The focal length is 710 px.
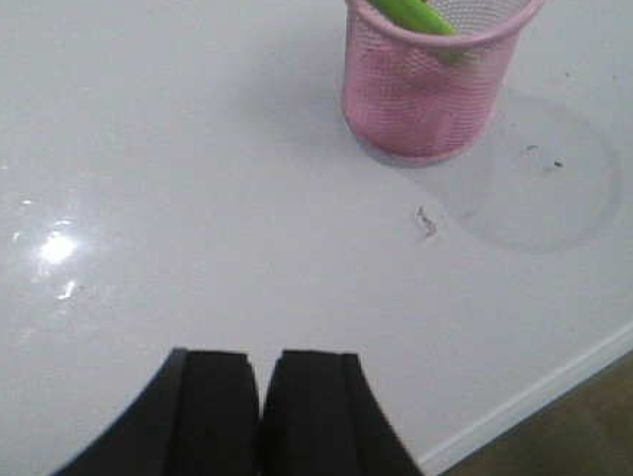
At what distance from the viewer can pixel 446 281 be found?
1.150 ft

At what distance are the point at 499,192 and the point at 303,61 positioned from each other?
0.132 meters

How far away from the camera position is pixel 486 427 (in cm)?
32.3

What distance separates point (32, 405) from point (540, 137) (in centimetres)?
28.7

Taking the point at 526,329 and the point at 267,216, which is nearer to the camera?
the point at 526,329

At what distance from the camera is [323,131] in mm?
388

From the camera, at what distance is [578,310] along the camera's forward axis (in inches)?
13.53

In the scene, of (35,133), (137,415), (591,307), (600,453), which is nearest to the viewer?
(137,415)

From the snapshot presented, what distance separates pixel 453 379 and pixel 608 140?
15.2 centimetres

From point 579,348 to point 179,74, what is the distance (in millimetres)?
255

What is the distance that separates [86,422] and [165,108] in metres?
0.176

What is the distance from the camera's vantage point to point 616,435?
0.966 m

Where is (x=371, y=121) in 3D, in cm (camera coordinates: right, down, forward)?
(2.8, -5.9, 36.4)

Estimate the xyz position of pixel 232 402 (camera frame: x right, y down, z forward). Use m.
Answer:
(-0.012, 0.023, 0.101)

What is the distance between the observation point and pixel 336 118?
0.392 meters

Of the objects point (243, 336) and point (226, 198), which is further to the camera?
point (226, 198)

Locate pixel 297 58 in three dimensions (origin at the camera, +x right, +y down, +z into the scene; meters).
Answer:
(-0.011, -0.102, 0.409)

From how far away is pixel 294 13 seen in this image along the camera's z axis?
42.3cm

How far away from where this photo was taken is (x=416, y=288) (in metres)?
0.349

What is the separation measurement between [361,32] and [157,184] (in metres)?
0.137

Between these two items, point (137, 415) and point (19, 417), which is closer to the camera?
point (137, 415)

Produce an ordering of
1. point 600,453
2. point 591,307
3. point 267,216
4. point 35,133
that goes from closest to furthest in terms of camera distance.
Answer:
point 591,307 < point 267,216 < point 35,133 < point 600,453

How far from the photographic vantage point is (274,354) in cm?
33.7
